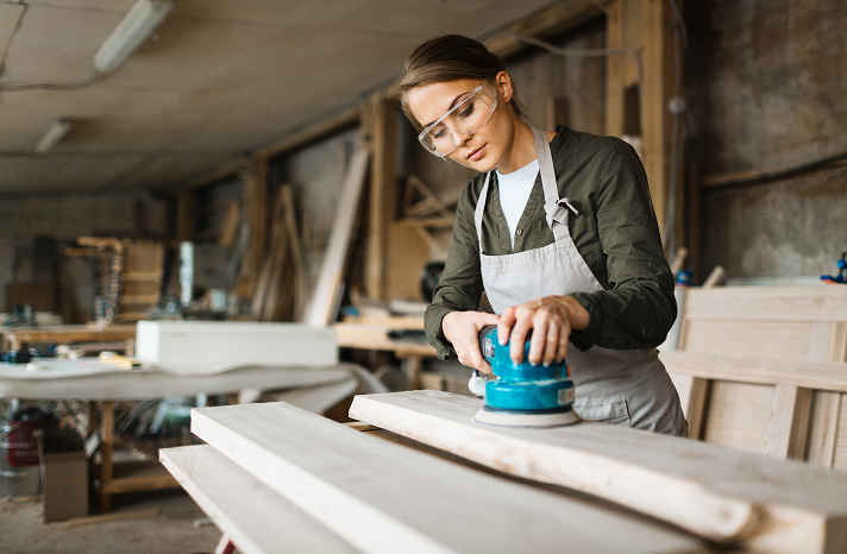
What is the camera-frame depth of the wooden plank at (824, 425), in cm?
232.0
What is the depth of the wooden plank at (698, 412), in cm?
275.6
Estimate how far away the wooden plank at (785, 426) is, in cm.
235.2
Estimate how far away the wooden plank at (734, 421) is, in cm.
265.8
